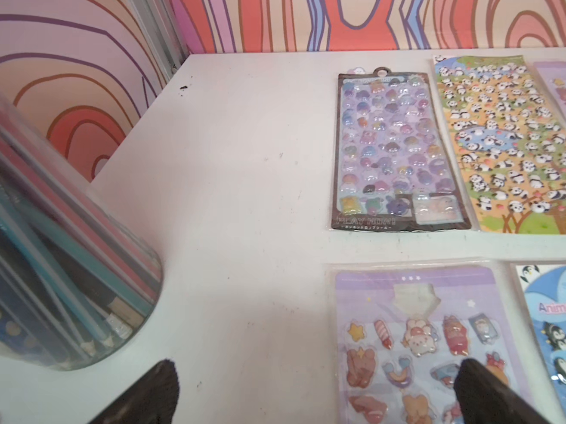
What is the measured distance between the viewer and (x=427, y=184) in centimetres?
21.4

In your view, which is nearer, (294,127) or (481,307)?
(481,307)

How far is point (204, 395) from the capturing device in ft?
0.527

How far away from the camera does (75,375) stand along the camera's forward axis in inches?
7.20

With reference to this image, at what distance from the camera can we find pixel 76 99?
29.0 centimetres

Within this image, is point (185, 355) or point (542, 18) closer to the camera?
point (185, 355)

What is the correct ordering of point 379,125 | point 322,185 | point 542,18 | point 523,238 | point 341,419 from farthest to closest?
point 542,18, point 379,125, point 322,185, point 523,238, point 341,419

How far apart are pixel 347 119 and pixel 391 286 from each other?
0.164 metres

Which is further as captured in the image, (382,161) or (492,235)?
(382,161)

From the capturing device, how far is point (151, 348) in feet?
0.598

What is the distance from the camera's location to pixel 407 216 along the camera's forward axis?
20.1 centimetres

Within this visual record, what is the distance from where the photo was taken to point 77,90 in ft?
0.957

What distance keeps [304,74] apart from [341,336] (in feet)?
0.926

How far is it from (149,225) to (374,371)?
193 millimetres

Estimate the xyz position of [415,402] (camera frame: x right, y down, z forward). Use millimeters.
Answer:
(67, 90, 138)

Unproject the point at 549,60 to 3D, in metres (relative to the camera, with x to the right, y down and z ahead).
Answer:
(0.283, -0.151, 0.279)

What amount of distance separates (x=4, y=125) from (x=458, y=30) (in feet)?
1.420

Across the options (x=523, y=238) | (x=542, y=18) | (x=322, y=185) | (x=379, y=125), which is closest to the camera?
(x=523, y=238)

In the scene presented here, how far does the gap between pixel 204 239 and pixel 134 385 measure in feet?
0.470

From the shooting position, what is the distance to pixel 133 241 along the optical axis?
193mm

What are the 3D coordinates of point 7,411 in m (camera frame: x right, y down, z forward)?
(-0.154, 0.105, 0.179)

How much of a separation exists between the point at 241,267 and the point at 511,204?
194mm

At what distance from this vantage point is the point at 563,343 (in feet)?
0.451
